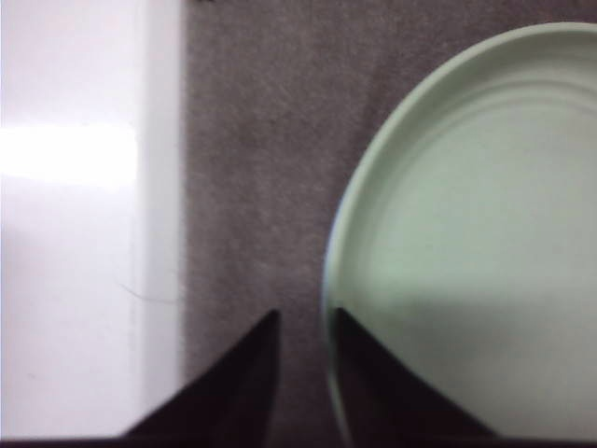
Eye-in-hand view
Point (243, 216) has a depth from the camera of 0.174 metres.
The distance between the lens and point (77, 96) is 0.166 metres.
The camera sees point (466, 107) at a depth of 0.168 metres.
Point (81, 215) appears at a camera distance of 0.165 metres.
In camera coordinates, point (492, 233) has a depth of 0.177 metres.
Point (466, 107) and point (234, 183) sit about 0.098 metres from each other.
